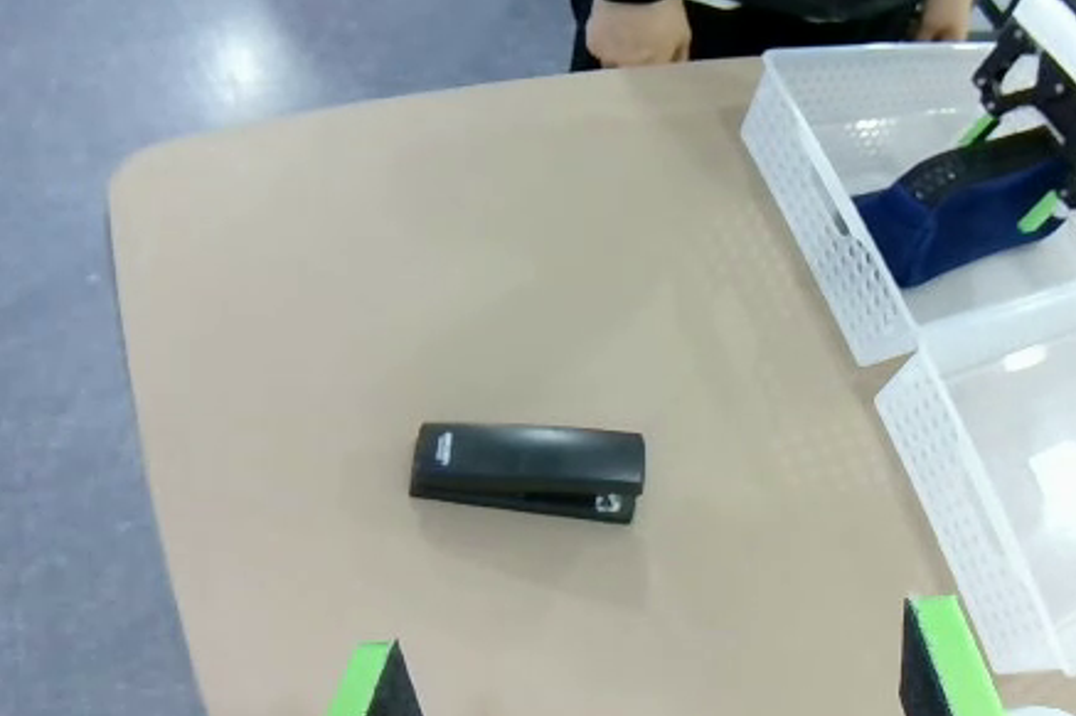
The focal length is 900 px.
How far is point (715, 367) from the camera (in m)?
0.533
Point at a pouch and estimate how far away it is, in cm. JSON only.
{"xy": [941, 227], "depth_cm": 55.5}
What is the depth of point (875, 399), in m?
0.551
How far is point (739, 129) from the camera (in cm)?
61.6
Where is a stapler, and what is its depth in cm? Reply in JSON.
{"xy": [528, 471], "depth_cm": 42.7}
